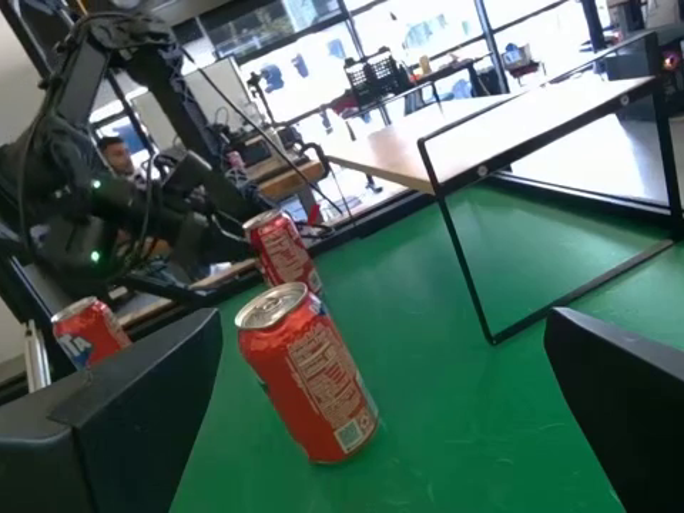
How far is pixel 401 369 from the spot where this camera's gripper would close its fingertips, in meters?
0.317

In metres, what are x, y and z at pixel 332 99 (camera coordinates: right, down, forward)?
(-0.066, -1.174, 3.454)

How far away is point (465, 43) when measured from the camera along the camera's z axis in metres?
3.385

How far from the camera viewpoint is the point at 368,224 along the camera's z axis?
780 millimetres

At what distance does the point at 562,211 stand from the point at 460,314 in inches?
8.74

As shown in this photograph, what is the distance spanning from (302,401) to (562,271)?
0.287m

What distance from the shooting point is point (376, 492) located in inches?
11.99

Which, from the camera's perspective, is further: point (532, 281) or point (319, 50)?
point (319, 50)

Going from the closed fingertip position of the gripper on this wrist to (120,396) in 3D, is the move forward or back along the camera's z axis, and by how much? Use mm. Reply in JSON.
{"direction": "back", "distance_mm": 41}

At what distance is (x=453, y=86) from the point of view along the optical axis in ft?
11.354

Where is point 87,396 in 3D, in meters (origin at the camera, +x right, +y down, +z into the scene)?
(-0.036, 0.020, 0.066)

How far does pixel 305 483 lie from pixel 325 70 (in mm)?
3414

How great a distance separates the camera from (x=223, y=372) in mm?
543

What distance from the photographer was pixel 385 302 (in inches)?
21.05

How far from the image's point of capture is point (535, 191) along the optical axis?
0.642 m

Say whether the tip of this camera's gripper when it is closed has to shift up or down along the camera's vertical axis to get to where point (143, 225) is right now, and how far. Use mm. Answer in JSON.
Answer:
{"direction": "up", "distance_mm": 52}

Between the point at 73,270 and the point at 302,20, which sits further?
the point at 302,20

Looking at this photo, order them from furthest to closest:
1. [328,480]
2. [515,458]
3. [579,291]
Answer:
1. [579,291]
2. [328,480]
3. [515,458]

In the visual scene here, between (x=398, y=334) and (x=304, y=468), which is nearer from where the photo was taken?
(x=304, y=468)

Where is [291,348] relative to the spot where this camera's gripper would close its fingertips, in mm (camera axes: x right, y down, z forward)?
(-46, 41, 194)

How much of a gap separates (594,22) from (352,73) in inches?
70.97

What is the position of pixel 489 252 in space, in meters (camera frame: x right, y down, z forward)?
(0.175, -0.004, 0.544)

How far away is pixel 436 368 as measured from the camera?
15.54 inches

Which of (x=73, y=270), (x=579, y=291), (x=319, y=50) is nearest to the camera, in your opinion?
(x=579, y=291)

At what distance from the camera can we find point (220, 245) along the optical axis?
1.703 ft

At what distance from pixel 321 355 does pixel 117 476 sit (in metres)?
0.248

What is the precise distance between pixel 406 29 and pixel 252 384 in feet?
11.162
